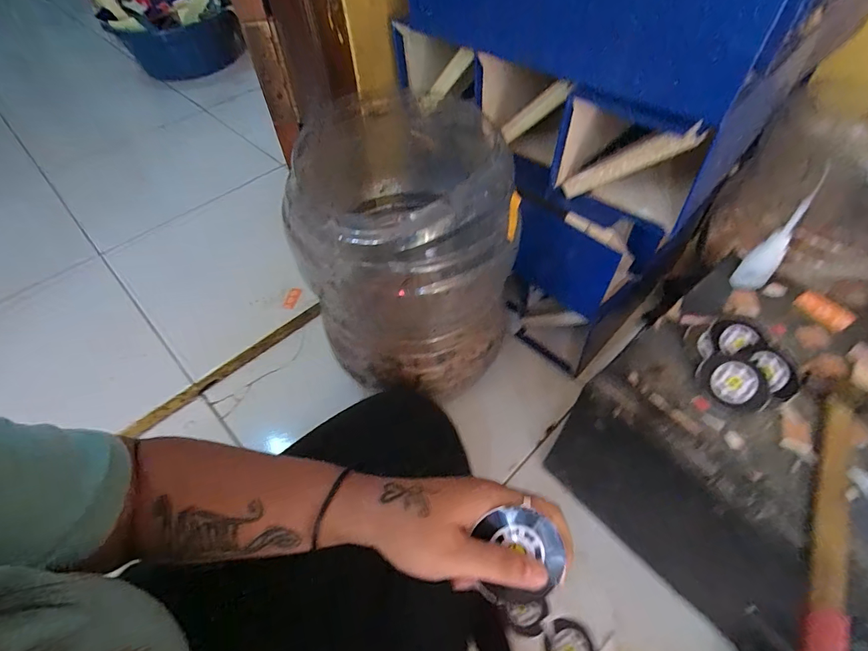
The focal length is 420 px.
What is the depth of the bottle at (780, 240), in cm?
39.8
